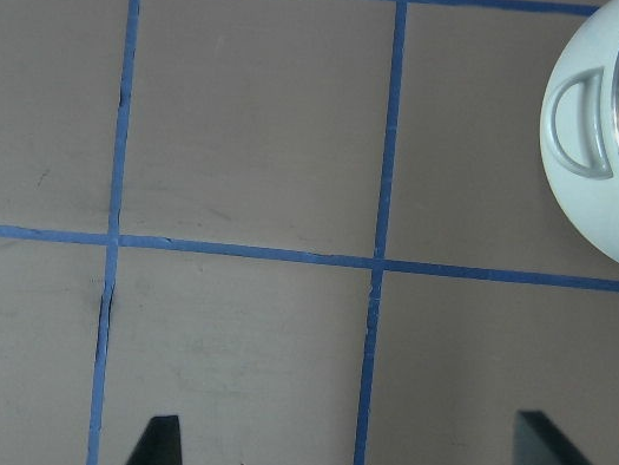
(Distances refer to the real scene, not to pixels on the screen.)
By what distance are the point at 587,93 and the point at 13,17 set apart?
0.483 metres

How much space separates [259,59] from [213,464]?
0.365 metres

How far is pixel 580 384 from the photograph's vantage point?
480 mm

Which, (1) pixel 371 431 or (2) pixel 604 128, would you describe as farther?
(1) pixel 371 431

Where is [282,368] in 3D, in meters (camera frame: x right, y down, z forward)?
(-0.024, 0.122, 0.487)

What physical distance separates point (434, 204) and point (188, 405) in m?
0.284

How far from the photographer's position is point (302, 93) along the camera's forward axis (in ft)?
1.584

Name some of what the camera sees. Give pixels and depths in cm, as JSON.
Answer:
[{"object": "pot", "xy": [616, 168], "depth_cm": 35.0}]

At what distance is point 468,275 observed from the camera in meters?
0.481

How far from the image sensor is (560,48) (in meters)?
0.476

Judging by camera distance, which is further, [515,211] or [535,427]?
[515,211]

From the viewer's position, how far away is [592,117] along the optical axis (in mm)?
357

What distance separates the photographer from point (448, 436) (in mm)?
484

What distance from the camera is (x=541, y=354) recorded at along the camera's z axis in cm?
48.0

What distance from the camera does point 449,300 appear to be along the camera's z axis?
18.97 inches

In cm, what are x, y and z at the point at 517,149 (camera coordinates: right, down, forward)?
(18.1, -7.3, 47.8)

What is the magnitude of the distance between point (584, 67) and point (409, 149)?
15.1cm
